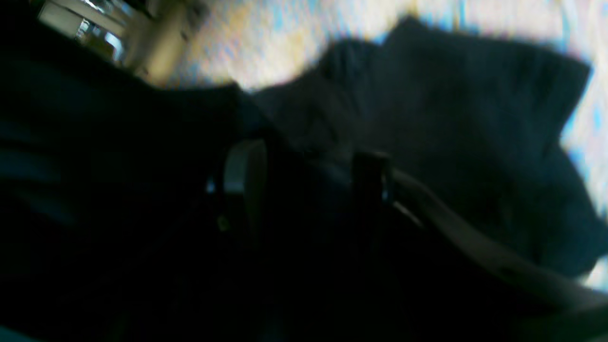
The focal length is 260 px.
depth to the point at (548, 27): 7.0 inches
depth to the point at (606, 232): 5.2 inches
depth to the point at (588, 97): 6.1 inches
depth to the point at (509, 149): 6.5 inches
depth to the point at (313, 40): 13.7 inches
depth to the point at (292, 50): 14.7 inches
